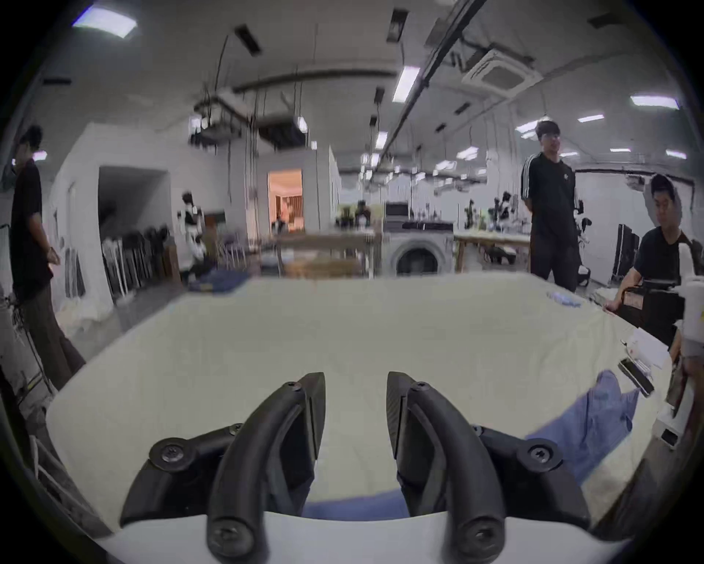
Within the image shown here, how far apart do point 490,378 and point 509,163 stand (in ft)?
24.383

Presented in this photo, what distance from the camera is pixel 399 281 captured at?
988 millimetres

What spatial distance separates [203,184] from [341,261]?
489.1 centimetres

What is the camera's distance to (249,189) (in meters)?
5.275

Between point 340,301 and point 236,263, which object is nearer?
point 340,301

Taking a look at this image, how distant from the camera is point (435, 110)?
571.0 centimetres

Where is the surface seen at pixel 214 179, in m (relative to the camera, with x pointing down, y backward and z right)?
(-2.886, -4.528, -3.830)

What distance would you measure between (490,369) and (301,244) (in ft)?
4.928

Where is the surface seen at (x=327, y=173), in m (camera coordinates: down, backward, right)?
(-3.297, -5.709, -0.756)

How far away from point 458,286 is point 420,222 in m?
0.748

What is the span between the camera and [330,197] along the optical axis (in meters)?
5.993

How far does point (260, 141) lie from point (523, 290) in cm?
737.7

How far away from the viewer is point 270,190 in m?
5.894

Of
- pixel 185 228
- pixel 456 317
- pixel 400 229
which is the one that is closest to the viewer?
pixel 456 317

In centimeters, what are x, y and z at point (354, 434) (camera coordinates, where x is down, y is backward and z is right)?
(22.6, -25.7, 0.3)

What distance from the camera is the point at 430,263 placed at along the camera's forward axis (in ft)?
5.205

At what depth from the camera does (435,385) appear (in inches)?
13.60

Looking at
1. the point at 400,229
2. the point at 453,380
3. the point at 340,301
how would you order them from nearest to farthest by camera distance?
the point at 453,380, the point at 340,301, the point at 400,229

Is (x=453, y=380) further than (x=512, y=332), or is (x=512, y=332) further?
(x=512, y=332)

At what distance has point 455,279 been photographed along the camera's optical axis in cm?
98.6

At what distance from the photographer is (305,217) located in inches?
239.22

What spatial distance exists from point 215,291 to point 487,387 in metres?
1.001

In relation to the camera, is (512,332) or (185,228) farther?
(185,228)
